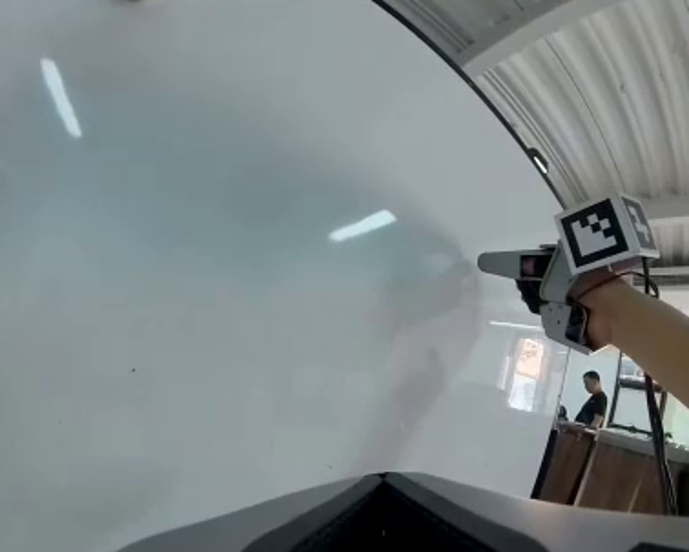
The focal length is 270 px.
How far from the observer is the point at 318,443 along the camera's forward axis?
245 mm

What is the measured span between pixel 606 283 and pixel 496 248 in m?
0.214

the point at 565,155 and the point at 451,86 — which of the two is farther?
the point at 565,155

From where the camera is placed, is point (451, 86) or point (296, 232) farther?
point (451, 86)

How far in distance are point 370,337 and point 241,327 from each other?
13.1cm

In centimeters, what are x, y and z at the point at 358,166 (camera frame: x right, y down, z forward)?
(1.3, -11.9, 29.9)

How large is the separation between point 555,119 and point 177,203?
2.138 meters

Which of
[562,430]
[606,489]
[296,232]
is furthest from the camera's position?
[562,430]

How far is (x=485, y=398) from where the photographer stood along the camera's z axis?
0.377 metres

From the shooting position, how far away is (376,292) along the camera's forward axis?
0.970ft

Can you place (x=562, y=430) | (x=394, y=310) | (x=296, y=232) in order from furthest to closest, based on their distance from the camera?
(x=562, y=430) > (x=394, y=310) > (x=296, y=232)

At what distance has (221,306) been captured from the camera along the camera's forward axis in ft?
0.733

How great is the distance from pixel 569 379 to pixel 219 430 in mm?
5053

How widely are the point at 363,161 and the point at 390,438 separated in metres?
0.321

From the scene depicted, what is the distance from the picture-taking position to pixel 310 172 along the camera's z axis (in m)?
0.273

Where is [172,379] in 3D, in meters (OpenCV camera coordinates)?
(-0.141, 0.077, 0.197)

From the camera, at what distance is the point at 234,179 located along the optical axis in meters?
0.239

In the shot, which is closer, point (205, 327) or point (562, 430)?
point (205, 327)

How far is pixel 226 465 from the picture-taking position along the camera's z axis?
0.668 ft

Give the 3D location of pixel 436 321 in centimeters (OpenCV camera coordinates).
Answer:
(11.7, 5.6, 33.5)

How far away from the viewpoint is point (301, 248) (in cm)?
26.2

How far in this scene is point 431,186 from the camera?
351mm

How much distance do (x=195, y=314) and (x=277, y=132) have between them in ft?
0.594
